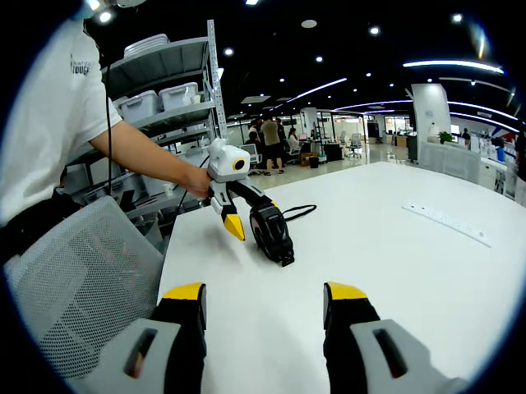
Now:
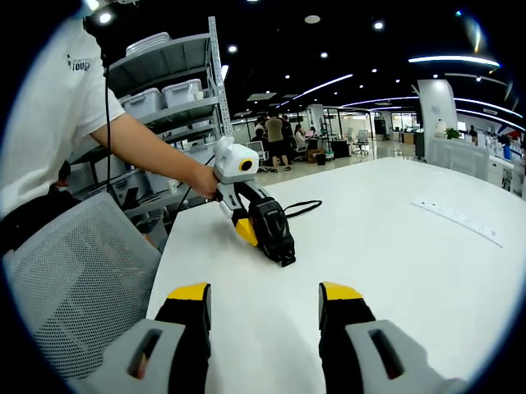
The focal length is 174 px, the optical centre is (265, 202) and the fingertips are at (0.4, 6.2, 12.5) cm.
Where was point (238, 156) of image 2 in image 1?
[231, 156]
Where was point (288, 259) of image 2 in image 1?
[288, 260]
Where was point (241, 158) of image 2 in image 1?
[234, 158]
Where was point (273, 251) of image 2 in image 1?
[274, 252]
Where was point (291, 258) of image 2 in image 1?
[291, 258]
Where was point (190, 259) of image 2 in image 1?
[193, 261]
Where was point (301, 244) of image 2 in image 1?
[297, 245]
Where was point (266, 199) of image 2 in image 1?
[267, 205]
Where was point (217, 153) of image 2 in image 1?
[211, 154]
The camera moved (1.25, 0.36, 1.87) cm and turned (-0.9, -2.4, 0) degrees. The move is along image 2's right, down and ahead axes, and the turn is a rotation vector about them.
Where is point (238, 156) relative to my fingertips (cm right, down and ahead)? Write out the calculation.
Match in image 1: (231, 156)
Lens distortion: small
Corrected for the turn = (231, 156) rotated by (0.9, 2.4, 0) degrees = (238, 153)
Disparity in y = 153 - 156 = -3 px, too small to triangulate
Estimated depth: about 28.9 cm
Right of the camera: about -4.7 cm
Down from the camera: about -7.9 cm
Offset = (right, down, depth) - fingertips = (-4.7, -7.9, 28.9) - (0.4, 6.2, 12.5) = (-5.1, -14.1, 16.4) cm
Between the fingers? no
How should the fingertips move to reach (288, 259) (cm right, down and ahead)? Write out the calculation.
Match in image 1: (288, 260)
Lens distortion: small
Corrected for the turn = (288, 260) rotated by (0.9, 2.4, 0) degrees = (295, 257)
Disparity in x = 295 - 288 = 7 px, too small to triangulate
Estimated depth: about 23.8 cm
Right of the camera: about 3.3 cm
Down from the camera: about 8.2 cm
Offset = (right, down, depth) - fingertips = (3.3, 8.2, 23.8) - (0.4, 6.2, 12.5) = (2.9, 2.0, 11.3) cm
Between the fingers? no
